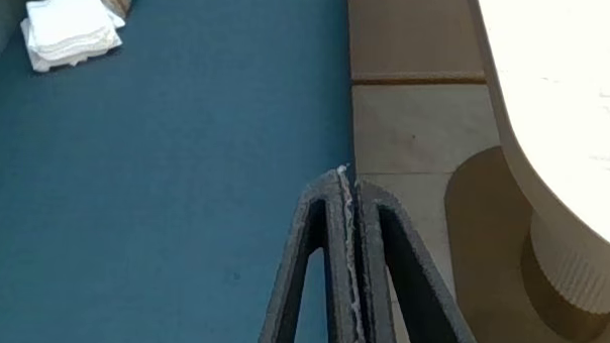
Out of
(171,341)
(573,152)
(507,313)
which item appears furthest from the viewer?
(507,313)

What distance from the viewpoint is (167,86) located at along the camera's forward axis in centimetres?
96.7

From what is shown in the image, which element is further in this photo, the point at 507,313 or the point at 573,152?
the point at 507,313

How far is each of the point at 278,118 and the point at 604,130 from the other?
0.56 metres

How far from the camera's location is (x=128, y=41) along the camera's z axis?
1056 mm

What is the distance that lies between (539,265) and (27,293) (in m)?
0.84

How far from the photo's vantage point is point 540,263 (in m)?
1.15

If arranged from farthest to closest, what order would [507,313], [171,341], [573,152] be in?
[507,313] > [171,341] > [573,152]

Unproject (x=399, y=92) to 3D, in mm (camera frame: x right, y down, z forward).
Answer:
(237, -200, 1700)

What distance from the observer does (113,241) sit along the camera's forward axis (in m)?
0.75

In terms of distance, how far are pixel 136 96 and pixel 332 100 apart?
0.925ft

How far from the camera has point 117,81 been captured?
0.98 meters

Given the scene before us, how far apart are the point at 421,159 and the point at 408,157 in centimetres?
3.0

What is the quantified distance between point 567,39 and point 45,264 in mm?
583

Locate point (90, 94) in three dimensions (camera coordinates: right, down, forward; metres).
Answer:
(-0.314, -0.112, 0.958)

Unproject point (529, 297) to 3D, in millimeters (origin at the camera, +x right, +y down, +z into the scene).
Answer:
(404, 227, 1183)

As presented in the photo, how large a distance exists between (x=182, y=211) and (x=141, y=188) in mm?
70

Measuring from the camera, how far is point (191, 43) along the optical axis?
41.05 inches

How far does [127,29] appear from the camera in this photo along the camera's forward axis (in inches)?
42.54

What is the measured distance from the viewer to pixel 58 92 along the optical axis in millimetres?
966

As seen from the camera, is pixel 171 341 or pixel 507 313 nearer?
pixel 171 341

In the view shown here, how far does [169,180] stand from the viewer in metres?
0.82
